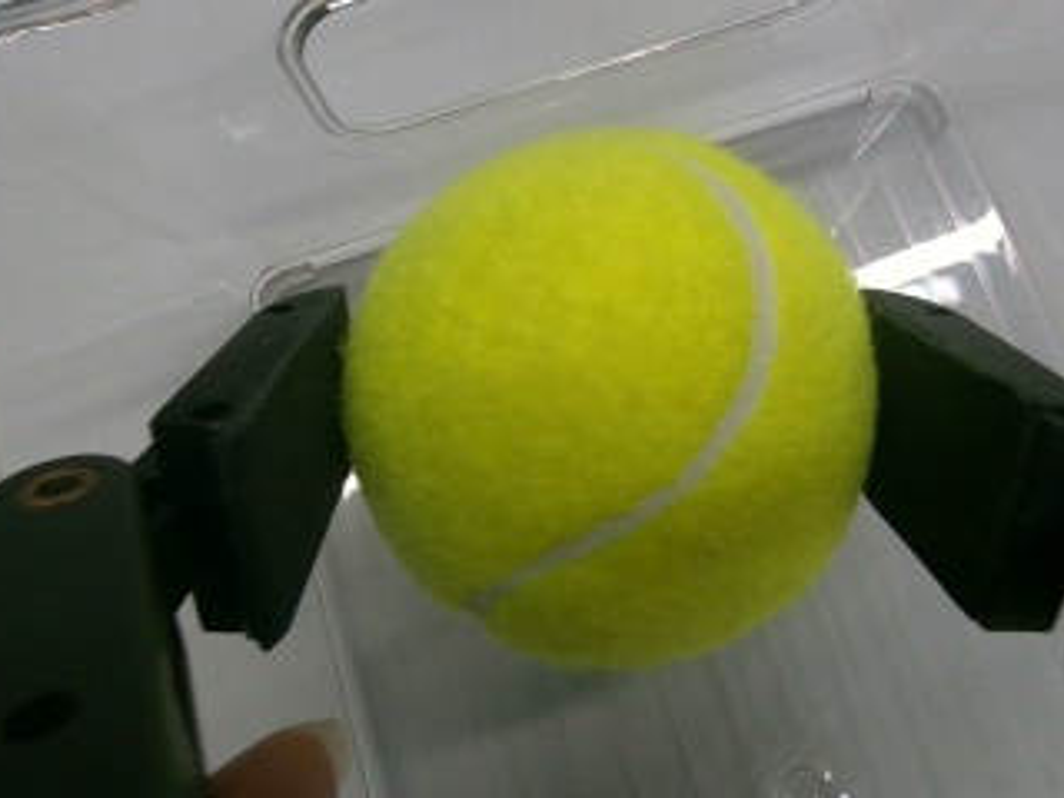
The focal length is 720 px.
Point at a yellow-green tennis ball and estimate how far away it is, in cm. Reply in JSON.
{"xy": [613, 367], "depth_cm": 7.8}
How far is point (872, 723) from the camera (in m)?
0.124
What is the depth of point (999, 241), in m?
0.141
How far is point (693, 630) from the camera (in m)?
0.087
